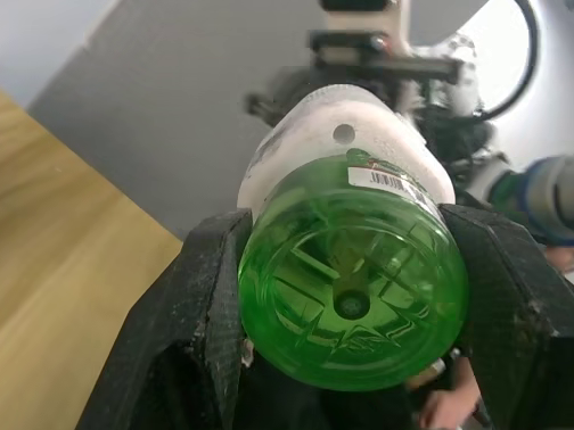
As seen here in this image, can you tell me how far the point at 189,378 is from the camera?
64 mm

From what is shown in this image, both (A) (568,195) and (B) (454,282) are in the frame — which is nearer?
(B) (454,282)

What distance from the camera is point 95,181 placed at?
19.52 inches

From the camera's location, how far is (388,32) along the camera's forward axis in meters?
0.22

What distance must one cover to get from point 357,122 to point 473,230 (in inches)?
1.83

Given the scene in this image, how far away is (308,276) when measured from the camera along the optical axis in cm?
8.2

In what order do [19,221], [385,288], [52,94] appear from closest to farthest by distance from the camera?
[385,288] → [19,221] → [52,94]

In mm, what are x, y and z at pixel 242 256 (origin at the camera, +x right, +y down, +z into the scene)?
(-8, 8, 86)

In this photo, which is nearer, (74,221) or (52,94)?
(74,221)

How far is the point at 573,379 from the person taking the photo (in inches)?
2.37

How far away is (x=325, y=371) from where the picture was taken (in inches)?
3.50

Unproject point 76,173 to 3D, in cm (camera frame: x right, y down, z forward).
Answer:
(-22.1, -4.4, 48.1)

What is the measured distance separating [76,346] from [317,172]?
0.32m

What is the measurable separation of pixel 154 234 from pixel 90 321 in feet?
0.52

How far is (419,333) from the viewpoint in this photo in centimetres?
8.4

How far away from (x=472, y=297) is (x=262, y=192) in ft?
0.21

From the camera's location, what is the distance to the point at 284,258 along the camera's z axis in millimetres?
81

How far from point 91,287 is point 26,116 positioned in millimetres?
216

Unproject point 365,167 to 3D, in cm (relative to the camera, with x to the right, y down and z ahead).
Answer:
(1.5, -0.9, 8.8)

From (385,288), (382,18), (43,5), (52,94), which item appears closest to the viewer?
(385,288)

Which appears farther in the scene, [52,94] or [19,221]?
[52,94]

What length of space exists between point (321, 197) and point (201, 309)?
0.03 metres

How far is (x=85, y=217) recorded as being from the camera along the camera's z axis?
0.45 m
